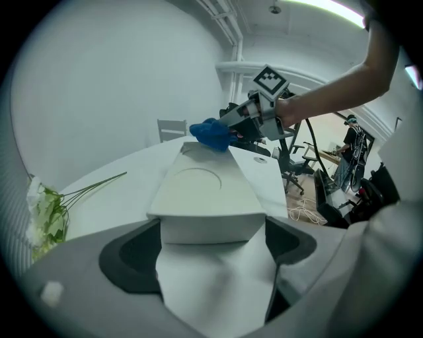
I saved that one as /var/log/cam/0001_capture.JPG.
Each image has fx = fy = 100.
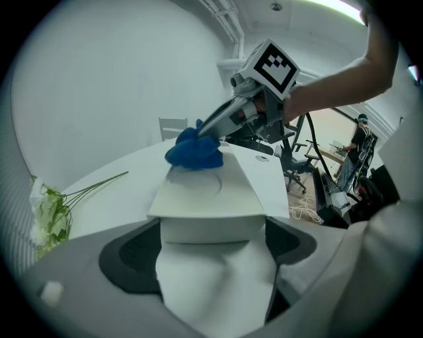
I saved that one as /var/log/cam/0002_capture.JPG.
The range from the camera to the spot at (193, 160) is 7 inches.
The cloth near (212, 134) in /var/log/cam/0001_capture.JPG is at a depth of 9 inches.
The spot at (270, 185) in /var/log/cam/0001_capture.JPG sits 11 inches from the camera.
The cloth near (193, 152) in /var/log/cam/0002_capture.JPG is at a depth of 6 inches.
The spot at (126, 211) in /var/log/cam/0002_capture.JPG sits 6 inches from the camera.
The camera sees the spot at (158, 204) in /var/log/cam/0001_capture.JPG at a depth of 4 inches.
